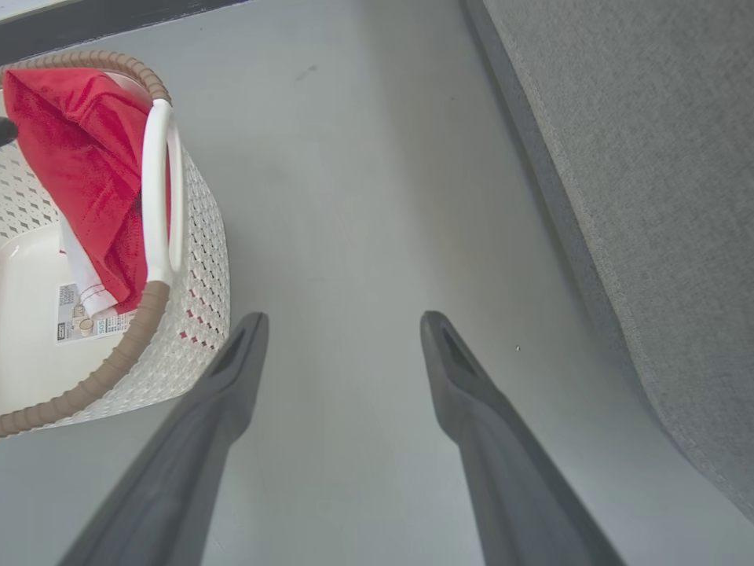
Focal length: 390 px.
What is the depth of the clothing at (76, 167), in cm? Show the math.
Actual size: about 13.3 cm
Edge pixels: (76, 67), (76, 284)
Size in the image = 284 - 67 = 217 px
Depth = focal length * actual size / size in the image = 390 * 13.3 / 217 = 23.9 cm
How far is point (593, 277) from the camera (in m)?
0.21
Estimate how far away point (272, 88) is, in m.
0.40
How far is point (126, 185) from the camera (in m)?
0.23
